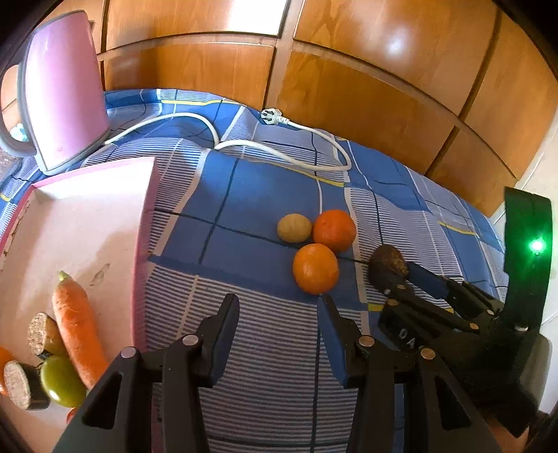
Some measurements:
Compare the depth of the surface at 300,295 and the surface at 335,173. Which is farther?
surface at 335,173
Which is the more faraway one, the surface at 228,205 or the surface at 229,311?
surface at 228,205
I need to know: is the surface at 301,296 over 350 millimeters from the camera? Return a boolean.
False
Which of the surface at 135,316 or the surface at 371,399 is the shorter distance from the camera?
surface at 371,399
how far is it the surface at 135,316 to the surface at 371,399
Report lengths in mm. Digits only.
114
